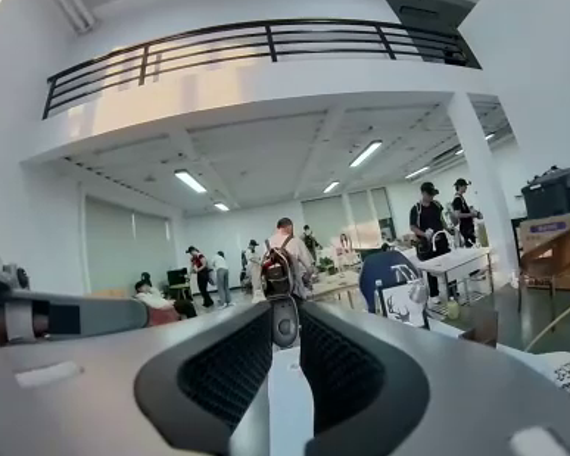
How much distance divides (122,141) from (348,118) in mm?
3011

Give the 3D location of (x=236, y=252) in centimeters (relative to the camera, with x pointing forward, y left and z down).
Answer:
(570.9, 124.8, 63.6)

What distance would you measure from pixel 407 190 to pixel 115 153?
20.037 ft

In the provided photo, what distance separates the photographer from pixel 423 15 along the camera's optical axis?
3111 millimetres

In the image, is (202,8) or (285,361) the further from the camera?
(202,8)

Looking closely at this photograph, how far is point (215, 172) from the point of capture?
4.027 m

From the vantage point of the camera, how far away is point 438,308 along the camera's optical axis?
2208 millimetres

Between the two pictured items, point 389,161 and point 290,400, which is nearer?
point 290,400

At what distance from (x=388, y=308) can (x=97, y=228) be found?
4.646 metres

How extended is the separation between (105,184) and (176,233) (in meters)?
2.504

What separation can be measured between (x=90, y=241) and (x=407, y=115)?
5.677m

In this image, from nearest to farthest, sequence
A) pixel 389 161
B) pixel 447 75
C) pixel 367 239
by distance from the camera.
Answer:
pixel 447 75 → pixel 389 161 → pixel 367 239

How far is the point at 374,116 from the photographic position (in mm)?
2856

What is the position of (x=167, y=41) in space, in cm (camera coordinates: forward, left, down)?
(188.9, 141.9, -211.9)

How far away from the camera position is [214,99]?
175.0 centimetres

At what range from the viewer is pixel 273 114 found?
2.381 m

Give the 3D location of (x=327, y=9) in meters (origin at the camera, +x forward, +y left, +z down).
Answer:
(2.131, -0.568, -2.938)

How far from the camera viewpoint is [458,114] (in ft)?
6.574

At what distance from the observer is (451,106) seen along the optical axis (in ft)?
6.775

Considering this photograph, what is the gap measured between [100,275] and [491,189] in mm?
5859

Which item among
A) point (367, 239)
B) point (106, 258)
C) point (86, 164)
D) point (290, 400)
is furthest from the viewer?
point (367, 239)

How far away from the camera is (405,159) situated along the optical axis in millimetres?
4770

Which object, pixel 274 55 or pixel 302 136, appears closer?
pixel 274 55
